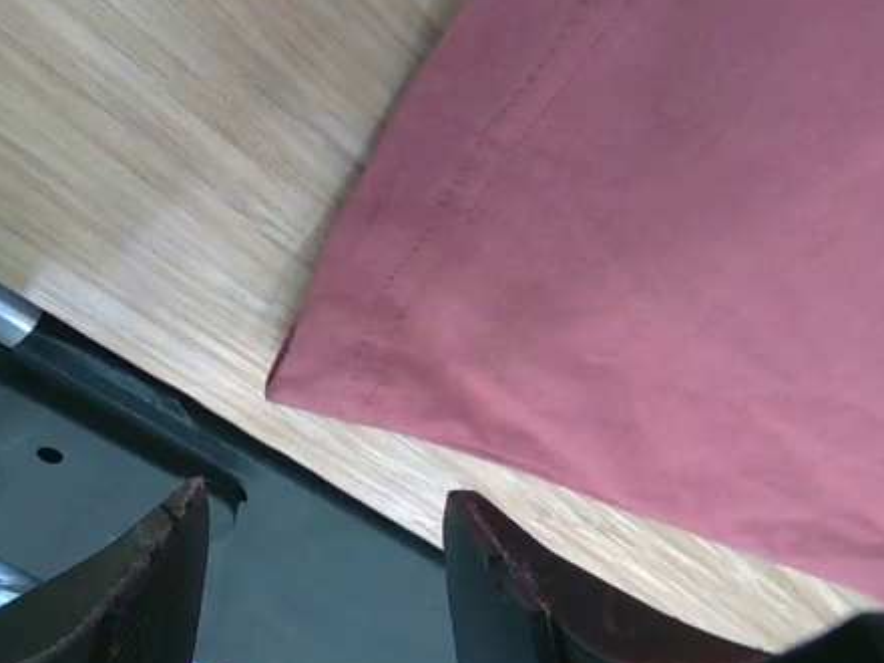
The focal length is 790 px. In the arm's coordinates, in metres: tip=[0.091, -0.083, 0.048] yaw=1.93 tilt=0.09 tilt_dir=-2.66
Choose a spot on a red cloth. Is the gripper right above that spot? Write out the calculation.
Red cloth: pixel (655, 260)
Going straight down, the gripper lands at: (333, 357)
Error right in the picture ~ 0.064 m
Error up in the picture ~ 0.028 m
Picture right, in the arm's axes = (cos(yaw), sin(yaw)) = (cos(1.93), sin(1.93)) = (-0.352, 0.936)
Picture up, in the arm's axes = (-sin(yaw), cos(yaw)) = (-0.936, -0.352)
Move = error right * picture right + error up * picture up = 0.064 * (-0.352, 0.936) + 0.028 * (-0.936, -0.352) = (-0.049, 0.050) m
Goal = tip + move = (0.091, -0.083) + (-0.049, 0.050) = (0.042, -0.033) m
Distance to move = sqrt((-0.049)**2 + 0.050**2) = 0.070 m
Lined up (within 0.02 m)? 0.070 >= 0.02, so no
